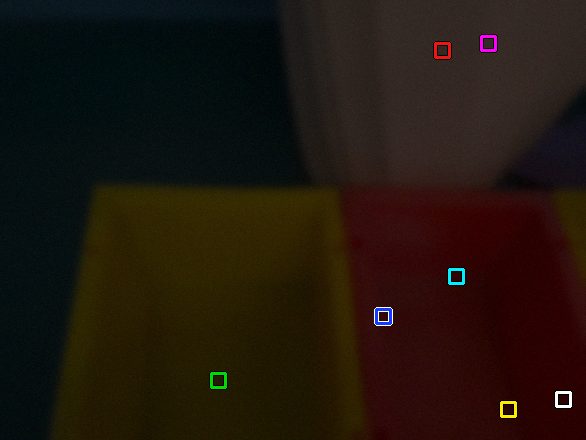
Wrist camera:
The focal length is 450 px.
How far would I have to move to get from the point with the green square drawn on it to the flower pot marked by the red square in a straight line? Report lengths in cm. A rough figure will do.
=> 19 cm
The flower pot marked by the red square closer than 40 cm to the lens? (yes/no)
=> yes
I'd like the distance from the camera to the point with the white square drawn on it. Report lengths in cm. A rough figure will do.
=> 21 cm
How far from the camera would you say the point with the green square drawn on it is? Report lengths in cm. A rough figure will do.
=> 26 cm
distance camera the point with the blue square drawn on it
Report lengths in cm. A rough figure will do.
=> 28 cm
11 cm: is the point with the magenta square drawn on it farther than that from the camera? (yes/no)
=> yes
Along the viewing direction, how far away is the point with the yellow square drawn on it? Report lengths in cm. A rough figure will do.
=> 25 cm
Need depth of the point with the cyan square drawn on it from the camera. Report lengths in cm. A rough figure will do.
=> 29 cm
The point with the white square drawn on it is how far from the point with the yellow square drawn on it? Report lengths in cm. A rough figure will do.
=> 5 cm
